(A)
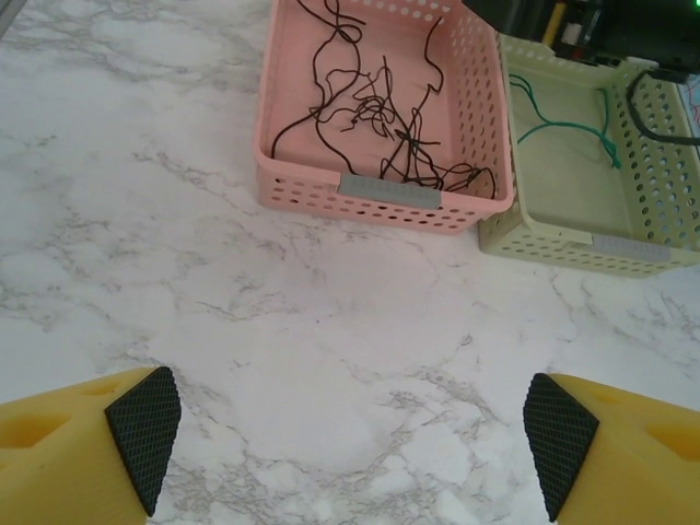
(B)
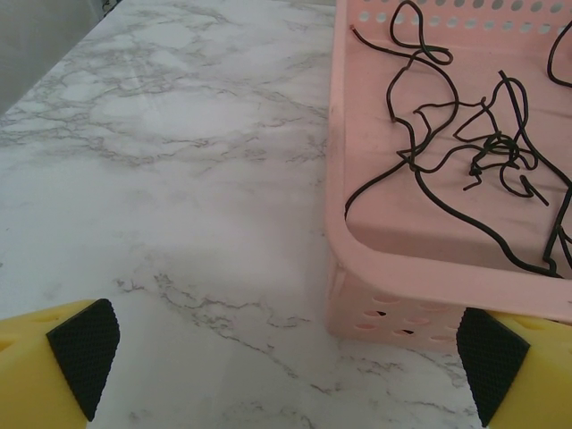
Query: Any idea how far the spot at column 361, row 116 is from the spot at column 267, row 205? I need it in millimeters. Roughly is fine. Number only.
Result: 98
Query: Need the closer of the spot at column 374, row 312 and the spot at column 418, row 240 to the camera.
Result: spot at column 374, row 312
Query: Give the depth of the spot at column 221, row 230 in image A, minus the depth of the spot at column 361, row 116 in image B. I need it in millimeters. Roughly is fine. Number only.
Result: 119
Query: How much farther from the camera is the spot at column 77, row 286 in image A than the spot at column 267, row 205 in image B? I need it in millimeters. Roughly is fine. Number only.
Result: 116
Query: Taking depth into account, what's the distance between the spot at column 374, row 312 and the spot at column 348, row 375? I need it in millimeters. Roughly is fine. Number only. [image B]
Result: 39
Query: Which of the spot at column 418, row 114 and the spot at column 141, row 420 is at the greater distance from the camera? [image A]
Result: spot at column 418, row 114
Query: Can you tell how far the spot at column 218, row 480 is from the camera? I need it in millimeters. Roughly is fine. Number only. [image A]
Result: 296
